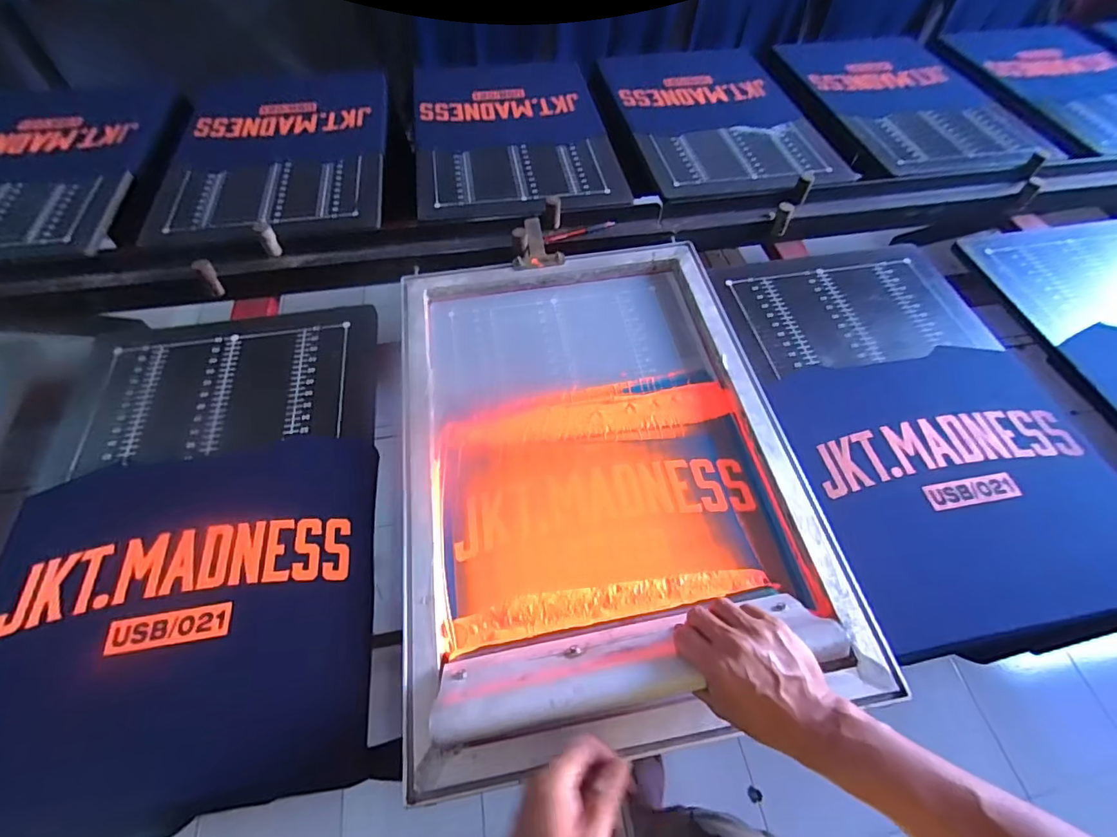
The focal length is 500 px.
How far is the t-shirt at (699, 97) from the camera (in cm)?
117.0
